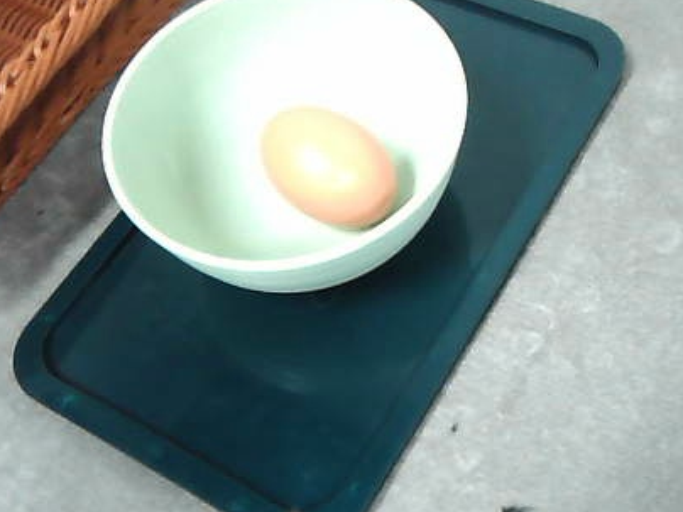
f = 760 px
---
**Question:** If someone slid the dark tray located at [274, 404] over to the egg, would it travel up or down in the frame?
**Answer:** up

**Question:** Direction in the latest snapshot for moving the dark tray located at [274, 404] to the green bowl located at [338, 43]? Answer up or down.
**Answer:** up

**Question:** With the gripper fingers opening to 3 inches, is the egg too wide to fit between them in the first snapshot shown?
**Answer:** No.

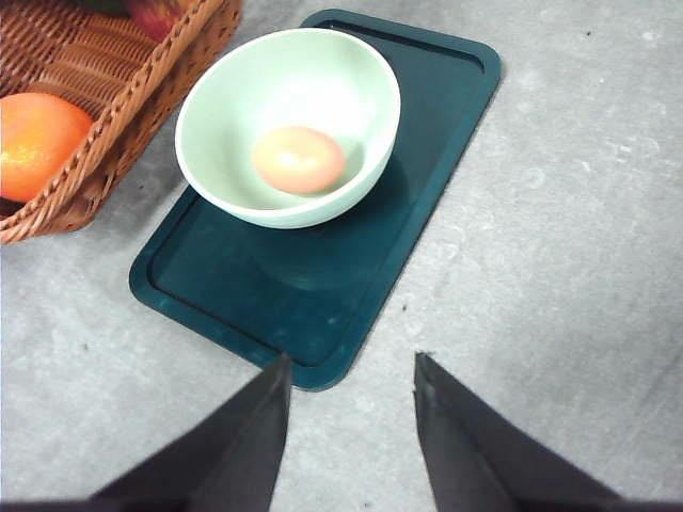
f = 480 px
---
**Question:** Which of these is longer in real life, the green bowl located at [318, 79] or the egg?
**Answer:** green bowl

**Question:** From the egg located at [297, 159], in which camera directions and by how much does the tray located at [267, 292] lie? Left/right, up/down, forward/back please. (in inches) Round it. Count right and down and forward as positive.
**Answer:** [-1, 3, 0]

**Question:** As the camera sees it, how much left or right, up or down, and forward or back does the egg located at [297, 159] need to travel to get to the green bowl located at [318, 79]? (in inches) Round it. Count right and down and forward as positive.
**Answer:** [0, -2, 1]

